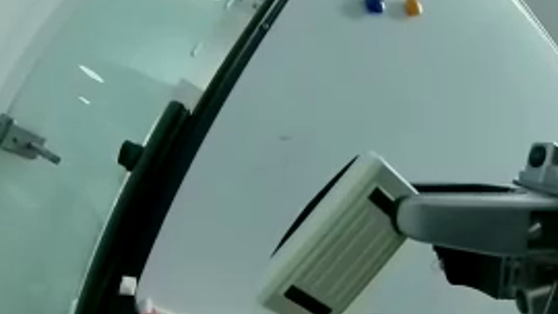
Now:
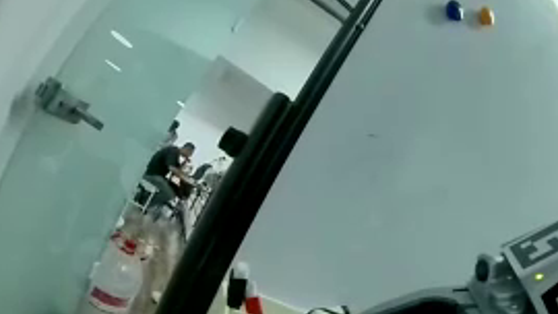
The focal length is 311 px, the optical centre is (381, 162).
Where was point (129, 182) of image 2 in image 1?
[98, 217]
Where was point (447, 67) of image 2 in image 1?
[370, 60]
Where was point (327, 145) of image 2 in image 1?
[233, 151]
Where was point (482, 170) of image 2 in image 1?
[422, 165]
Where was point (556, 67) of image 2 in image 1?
[503, 53]
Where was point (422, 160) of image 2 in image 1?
[347, 159]
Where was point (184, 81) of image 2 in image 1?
[149, 109]
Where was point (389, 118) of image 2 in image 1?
[304, 118]
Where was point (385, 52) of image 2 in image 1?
[295, 50]
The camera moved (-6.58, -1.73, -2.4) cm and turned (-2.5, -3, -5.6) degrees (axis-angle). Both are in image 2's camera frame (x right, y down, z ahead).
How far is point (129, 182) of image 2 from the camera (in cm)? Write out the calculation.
In image 1: (98, 217)
Lens distortion: too large to triangulate
Depth by eye ≈ 115.9 cm
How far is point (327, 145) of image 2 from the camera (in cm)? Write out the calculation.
In image 1: (233, 151)
Lens distortion: too large to triangulate
Depth by eye ≈ 29.5 cm
